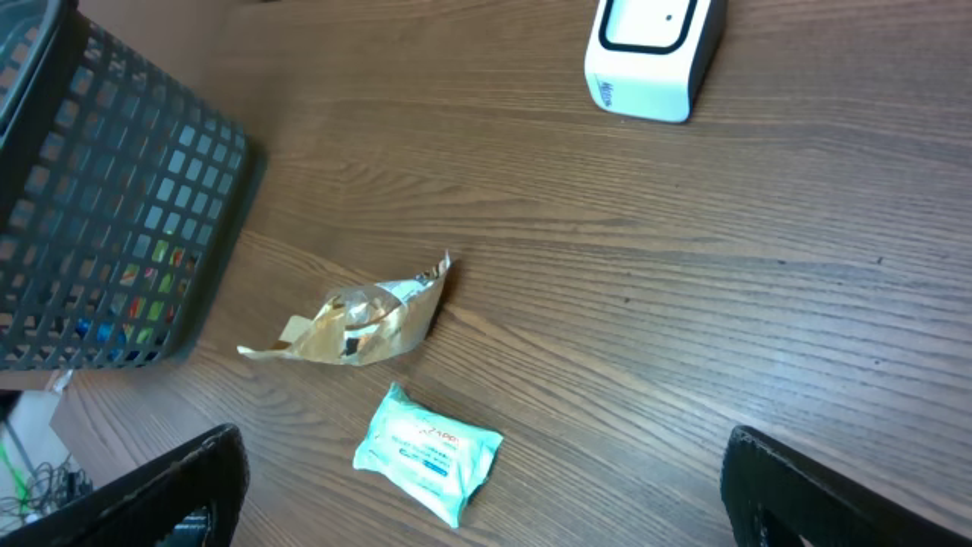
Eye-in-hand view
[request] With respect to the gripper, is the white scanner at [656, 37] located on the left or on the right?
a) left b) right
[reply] b)
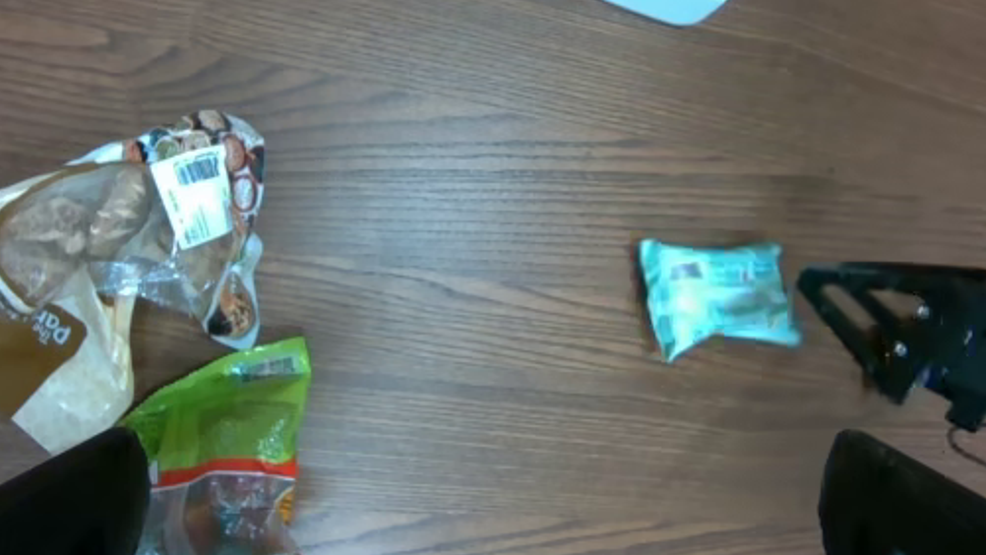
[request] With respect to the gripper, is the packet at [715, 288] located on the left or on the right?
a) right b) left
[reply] a)
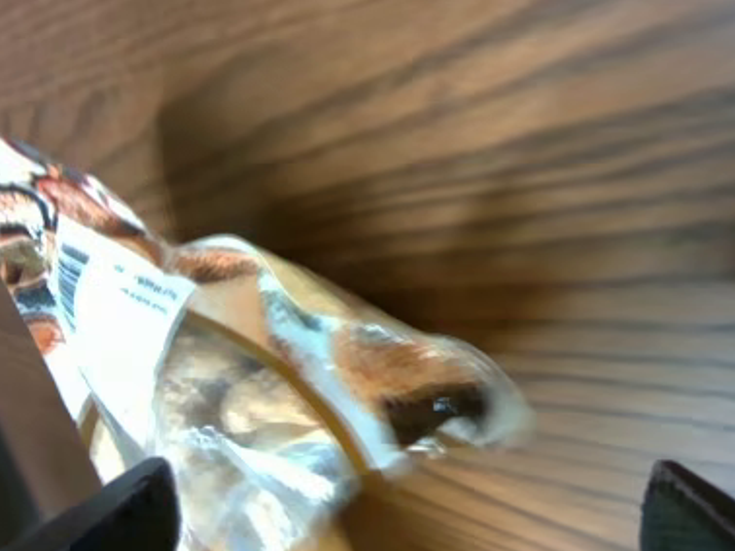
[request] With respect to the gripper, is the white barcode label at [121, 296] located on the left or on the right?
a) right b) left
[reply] b)
